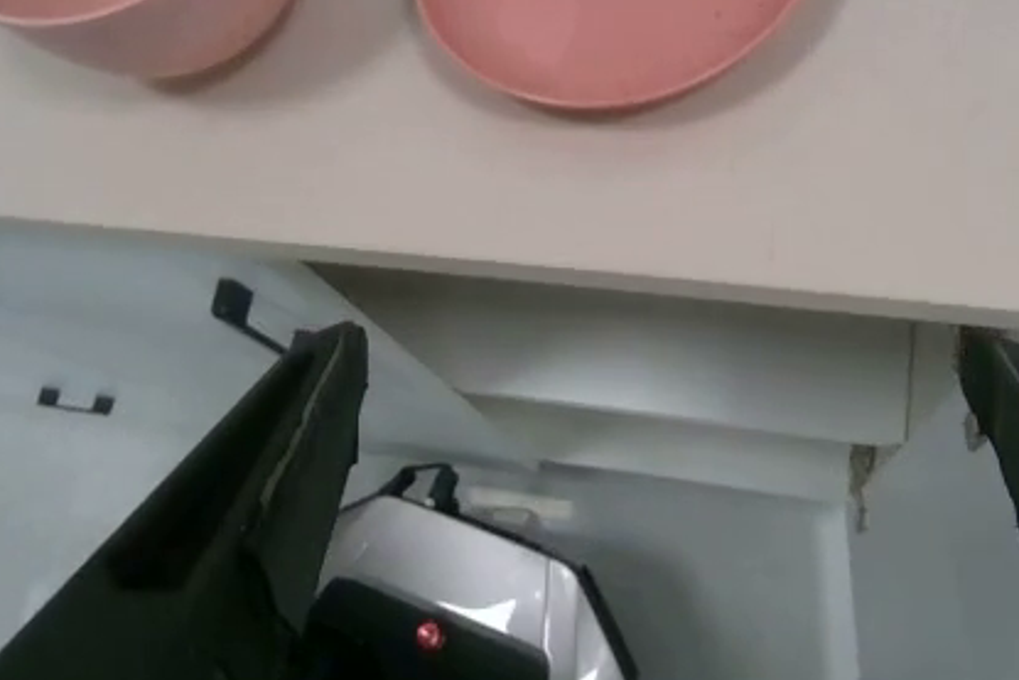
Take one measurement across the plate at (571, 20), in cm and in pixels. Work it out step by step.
True size ≈ 15.5 cm
Opposite edges: (426, 20), (782, 20)
Size in the image = 782 - 426 = 356 px
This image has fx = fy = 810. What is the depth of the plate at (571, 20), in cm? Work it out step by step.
Depth = focal length · true size / size in the image = 810 · 15.5 / 356 = 35.3 cm
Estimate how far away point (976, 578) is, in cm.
47.6
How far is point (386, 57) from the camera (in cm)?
37.7
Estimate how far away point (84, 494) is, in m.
1.24
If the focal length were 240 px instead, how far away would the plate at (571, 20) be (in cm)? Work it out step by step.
Depth = focal length · true size / size in the image = 240 · 15.5 / 356 = 10.4 cm
